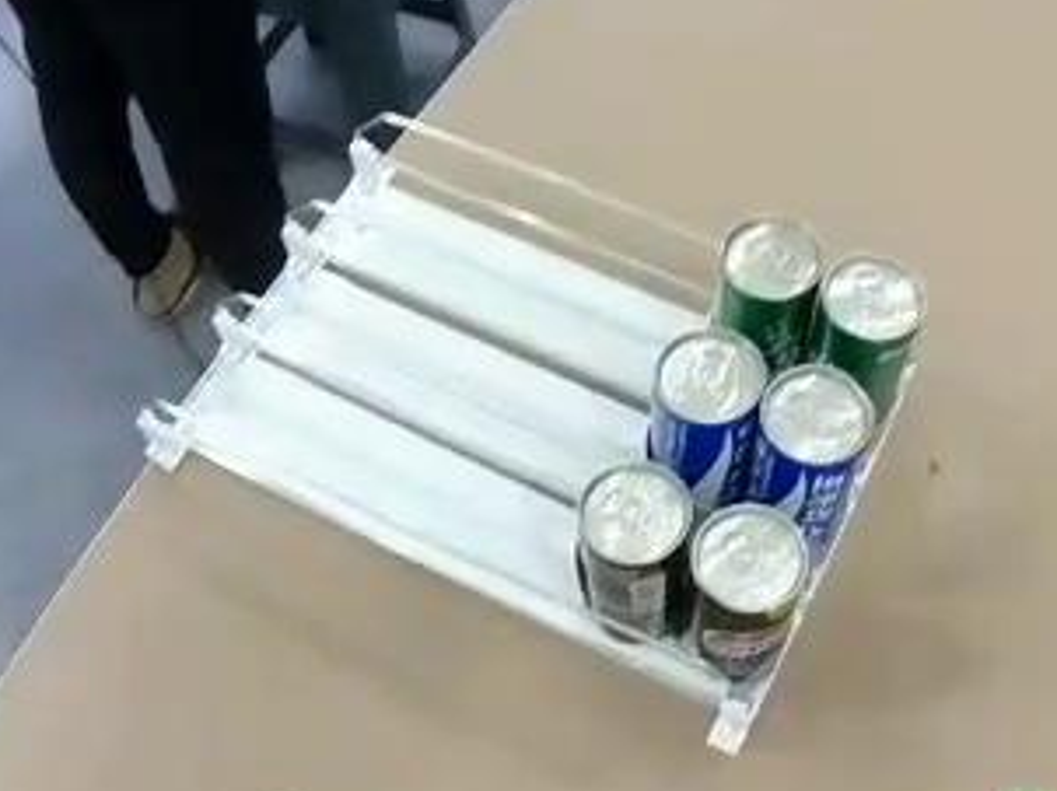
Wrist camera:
From the image, the width of the black can at pixel (635, 509) is estimated at 0.047 metres.
The distance of the black can at pixel (635, 509) from the blue can at pixel (712, 369) is about 0.074 metres.
